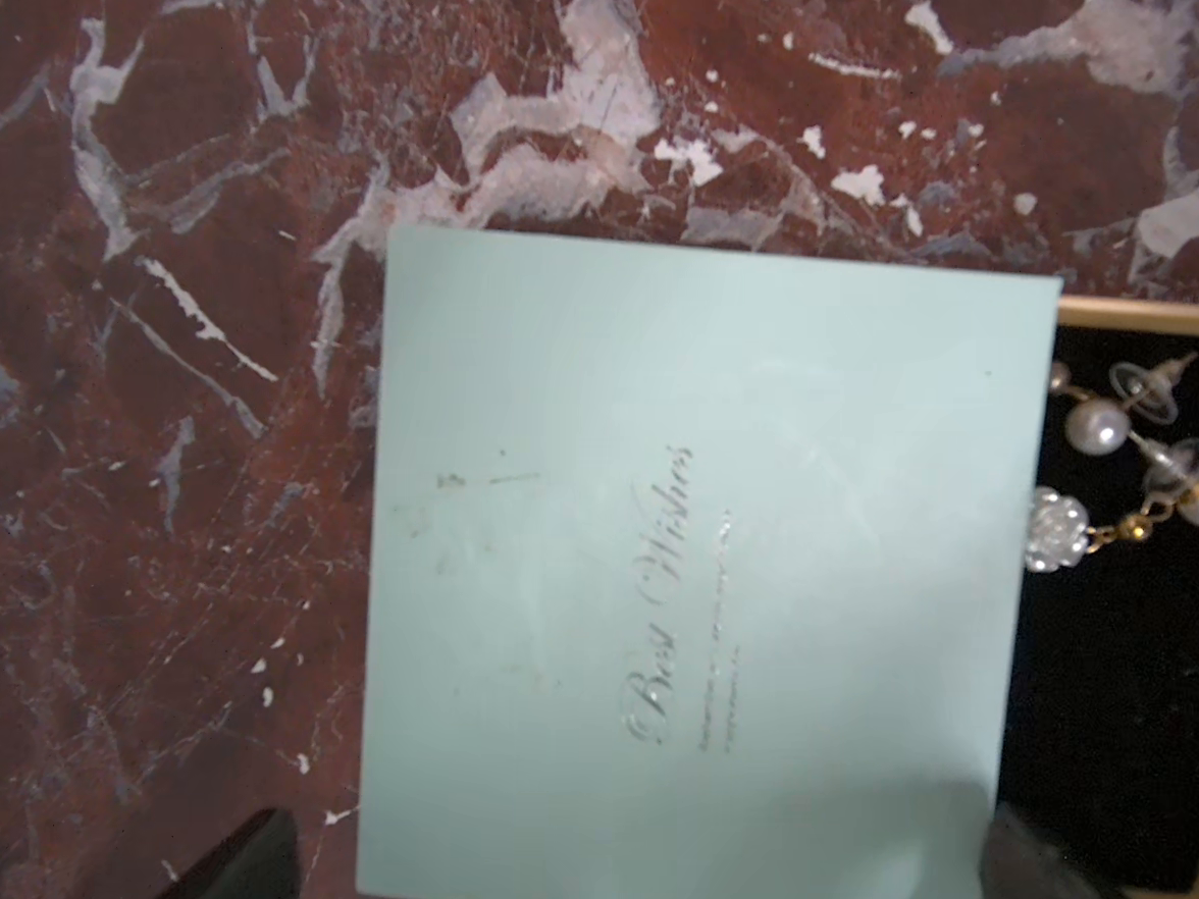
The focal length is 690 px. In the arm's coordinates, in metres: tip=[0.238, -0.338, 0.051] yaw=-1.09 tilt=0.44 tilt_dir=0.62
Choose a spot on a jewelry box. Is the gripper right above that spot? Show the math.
Jewelry box: pixel (682, 590)
Spot straight below the gripper: (642, 830)
Offset right in the picture ≈ 0.006 m
Offset up in the picture ≈ 0.033 m
Picture right, in the arm's axes = (cos(yaw), sin(yaw)) = (cos(-1.09), sin(-1.09)) = (0.462, -0.887)
Picture up, in the arm's axes = (-sin(yaw), cos(yaw)) = (0.887, 0.462)
Move = offset right · picture right + offset up · picture up = 0.006 · (0.462, -0.887) + 0.033 · (0.887, 0.462) = (0.032, 0.010) m
New position = tip + move = (0.238, -0.338) + (0.032, 0.010) = (0.270, -0.328) m
Distance to move = √(0.032² + 0.010²) = 0.034 m
Lined up (within 0.02 m)? 0.034 ≥ 0.02, so no
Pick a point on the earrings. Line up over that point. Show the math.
Earrings: pixel (1151, 473)
Spot straight below the gripper: (642, 830)
Offset right in the picture ≈ 0.088 m
Offset up in the picture ≈ 0.046 m
Picture right, in the arm's axes = (cos(yaw), sin(yaw)) = (cos(-1.09), sin(-1.09)) = (0.462, -0.887)
Picture up, in the arm's axes = (-sin(yaw), cos(yaw)) = (0.887, 0.462)
Move = offset right · picture right + offset up · picture up = 0.088 · (0.462, -0.887) + 0.046 · (0.887, 0.462) = (0.081, -0.057) m
New position = tip + move = (0.238, -0.338) + (0.081, -0.057) = (0.319, -0.395) m
Distance to move = √(0.081² + (-0.057)²) = 0.099 m
Lined up already (within 0.02 m)? 0.099 ≥ 0.02, so no
